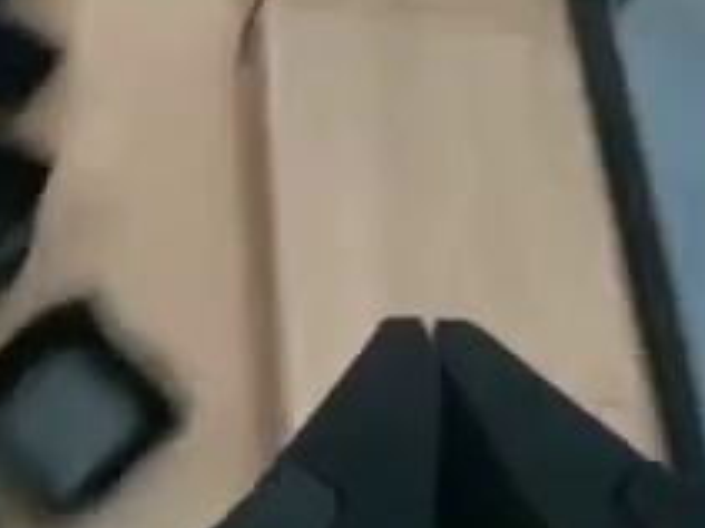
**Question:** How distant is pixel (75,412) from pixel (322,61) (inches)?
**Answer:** Approx. 9.4 inches

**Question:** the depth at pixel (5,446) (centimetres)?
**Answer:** Approx. 51.1 centimetres

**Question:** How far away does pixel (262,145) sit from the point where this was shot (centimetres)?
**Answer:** Approx. 59.2 centimetres

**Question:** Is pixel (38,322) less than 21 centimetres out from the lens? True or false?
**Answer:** False

